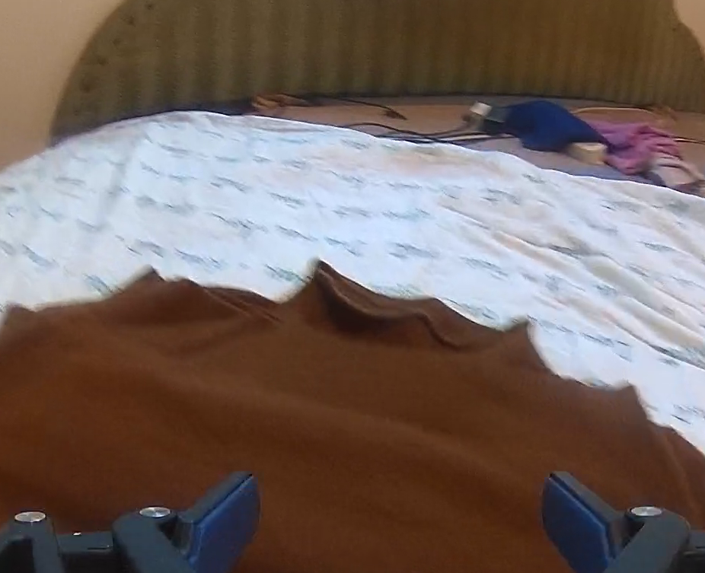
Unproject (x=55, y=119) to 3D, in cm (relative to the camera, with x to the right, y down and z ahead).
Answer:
(-58.6, -34.1, 98.4)

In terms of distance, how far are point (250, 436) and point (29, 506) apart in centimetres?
11.8

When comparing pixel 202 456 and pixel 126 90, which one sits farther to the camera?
pixel 126 90

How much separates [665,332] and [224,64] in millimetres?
975

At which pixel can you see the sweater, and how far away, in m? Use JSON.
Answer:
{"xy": [297, 415], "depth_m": 0.290}

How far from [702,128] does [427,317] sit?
1812 mm

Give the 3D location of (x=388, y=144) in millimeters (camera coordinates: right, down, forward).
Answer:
(39, -164, 642)

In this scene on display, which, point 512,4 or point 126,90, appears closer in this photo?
point 126,90

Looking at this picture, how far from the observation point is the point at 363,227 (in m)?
0.515

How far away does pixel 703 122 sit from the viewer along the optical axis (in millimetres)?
1817

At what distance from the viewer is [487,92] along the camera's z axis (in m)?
1.375

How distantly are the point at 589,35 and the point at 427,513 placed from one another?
158.8 centimetres

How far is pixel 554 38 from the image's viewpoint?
4.554 ft

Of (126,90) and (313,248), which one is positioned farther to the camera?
(126,90)

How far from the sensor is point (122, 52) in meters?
0.970

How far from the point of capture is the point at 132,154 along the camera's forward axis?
61.2 cm

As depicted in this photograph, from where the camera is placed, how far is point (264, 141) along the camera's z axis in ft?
2.181

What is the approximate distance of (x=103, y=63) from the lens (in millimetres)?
962
